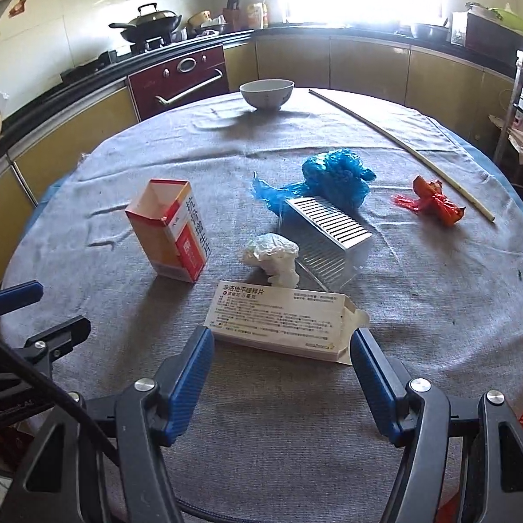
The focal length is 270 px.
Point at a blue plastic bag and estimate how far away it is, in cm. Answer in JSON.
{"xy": [332, 177], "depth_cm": 25.0}
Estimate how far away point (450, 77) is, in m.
0.969
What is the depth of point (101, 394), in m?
0.172
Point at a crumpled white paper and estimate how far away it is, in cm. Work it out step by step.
Location: (272, 256)
Edge pixels: (247, 244), (295, 270)
Size in the image = √((295 − 247)² + (270 − 244)²) = 55 px
Physical size ≈ 4.3 cm
Distance = focal length × physical size ÷ size in the image = 270 × 4.3 ÷ 55 = 21.1 cm
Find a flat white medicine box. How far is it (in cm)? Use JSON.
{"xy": [279, 321], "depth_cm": 19.2}
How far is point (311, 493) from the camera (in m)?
0.126
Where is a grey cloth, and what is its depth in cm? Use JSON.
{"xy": [429, 301], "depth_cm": 21.2}
